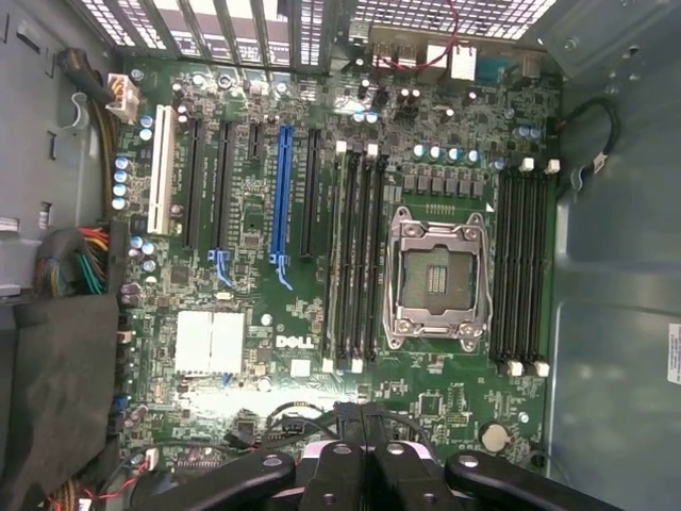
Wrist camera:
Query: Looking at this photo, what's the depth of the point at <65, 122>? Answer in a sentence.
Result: The point at <65, 122> is at a depth of 24.2 cm.
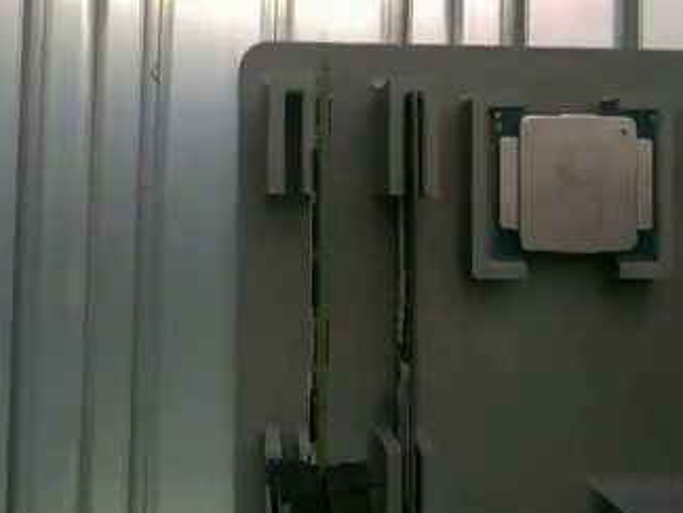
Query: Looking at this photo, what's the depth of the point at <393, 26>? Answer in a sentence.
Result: The point at <393, 26> is at a depth of 27.7 cm.
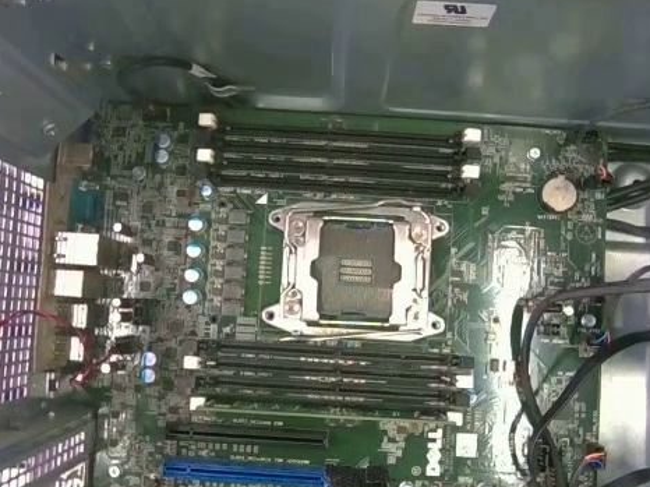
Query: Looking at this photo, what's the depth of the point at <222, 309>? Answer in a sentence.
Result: The point at <222, 309> is at a depth of 31.7 cm.
